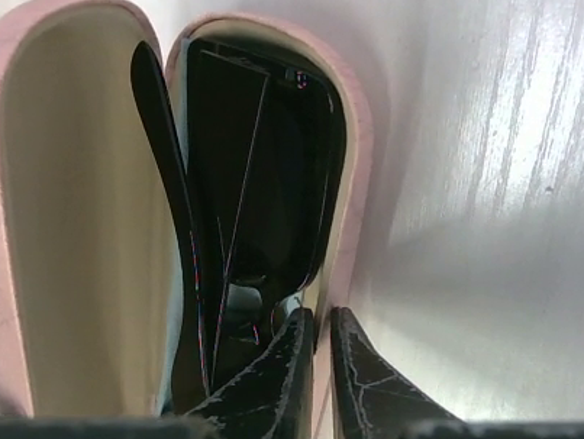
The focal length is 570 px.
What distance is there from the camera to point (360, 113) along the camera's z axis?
0.133m

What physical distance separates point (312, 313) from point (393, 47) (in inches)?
2.66

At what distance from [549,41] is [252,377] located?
0.082m

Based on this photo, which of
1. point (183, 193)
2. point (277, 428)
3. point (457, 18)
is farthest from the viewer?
point (183, 193)

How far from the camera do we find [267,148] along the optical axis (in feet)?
0.466

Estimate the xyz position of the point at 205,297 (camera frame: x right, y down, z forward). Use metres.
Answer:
(-0.022, 0.020, 0.148)

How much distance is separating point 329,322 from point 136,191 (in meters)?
0.059

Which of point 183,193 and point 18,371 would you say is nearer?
point 18,371

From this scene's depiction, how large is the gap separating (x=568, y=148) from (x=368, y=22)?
0.052 meters

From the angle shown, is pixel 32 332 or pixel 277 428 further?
pixel 32 332

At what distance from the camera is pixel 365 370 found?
9.7 cm

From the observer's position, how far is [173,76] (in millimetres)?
145

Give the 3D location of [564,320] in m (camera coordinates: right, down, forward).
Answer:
(0.058, 0.022, 0.116)

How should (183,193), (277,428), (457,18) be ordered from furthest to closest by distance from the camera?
(183,193) > (457,18) > (277,428)

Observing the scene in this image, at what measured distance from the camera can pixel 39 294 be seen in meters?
0.118

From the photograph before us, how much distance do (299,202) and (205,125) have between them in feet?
0.098

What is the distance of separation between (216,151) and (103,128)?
0.027m

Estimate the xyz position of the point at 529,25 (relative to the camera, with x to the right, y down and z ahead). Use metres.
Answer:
(0.045, -0.037, 0.106)

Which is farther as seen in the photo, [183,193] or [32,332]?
[183,193]

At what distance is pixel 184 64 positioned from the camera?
14.3 centimetres

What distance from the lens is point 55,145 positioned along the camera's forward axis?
0.119 metres

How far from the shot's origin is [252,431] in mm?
71

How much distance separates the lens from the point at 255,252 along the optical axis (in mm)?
149
